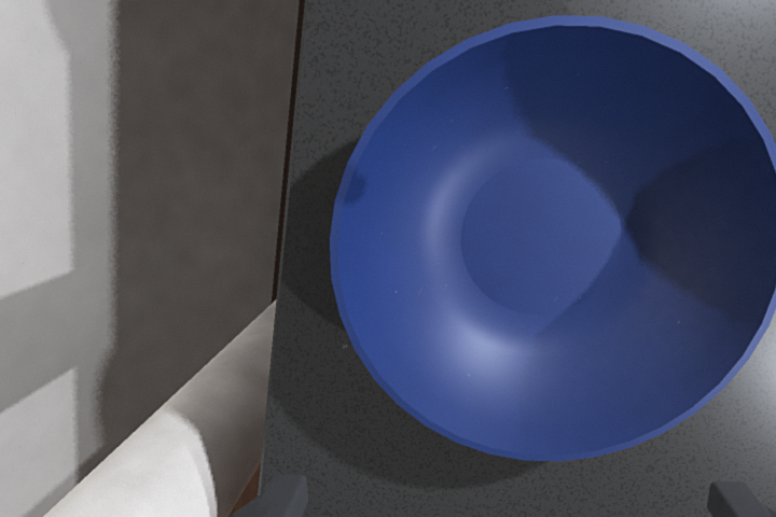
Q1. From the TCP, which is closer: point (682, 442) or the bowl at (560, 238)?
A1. the bowl

